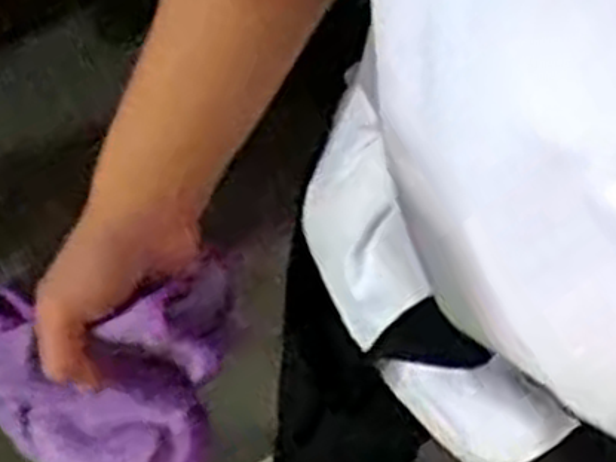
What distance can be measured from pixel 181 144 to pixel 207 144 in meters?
0.012

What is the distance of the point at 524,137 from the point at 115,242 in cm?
25.1

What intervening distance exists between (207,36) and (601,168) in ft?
0.773

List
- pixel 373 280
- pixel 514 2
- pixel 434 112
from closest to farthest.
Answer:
1. pixel 514 2
2. pixel 434 112
3. pixel 373 280

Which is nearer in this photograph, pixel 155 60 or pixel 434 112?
pixel 434 112

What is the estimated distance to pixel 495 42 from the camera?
29.7cm

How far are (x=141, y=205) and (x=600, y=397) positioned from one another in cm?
23.8

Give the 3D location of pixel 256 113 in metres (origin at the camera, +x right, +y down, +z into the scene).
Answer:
(-0.024, -0.054, 0.511)

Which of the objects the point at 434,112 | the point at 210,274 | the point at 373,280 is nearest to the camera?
the point at 434,112

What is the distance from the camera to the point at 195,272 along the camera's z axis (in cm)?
53.3

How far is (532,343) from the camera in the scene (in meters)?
0.364

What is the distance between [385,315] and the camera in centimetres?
49.8

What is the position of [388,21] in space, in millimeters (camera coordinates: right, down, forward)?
(25, -65, 346)

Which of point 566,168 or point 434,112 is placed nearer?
point 566,168

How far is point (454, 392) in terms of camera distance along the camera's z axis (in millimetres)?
467

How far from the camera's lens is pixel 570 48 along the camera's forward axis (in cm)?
28.3

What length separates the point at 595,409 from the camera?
35.9 cm

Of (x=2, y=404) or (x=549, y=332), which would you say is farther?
(x=2, y=404)

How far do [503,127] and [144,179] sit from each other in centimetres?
23.4

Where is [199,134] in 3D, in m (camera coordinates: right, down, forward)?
(-0.050, -0.044, 0.503)

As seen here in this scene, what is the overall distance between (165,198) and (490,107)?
0.232 meters

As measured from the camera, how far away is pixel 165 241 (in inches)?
20.52

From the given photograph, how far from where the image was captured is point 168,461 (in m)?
0.557
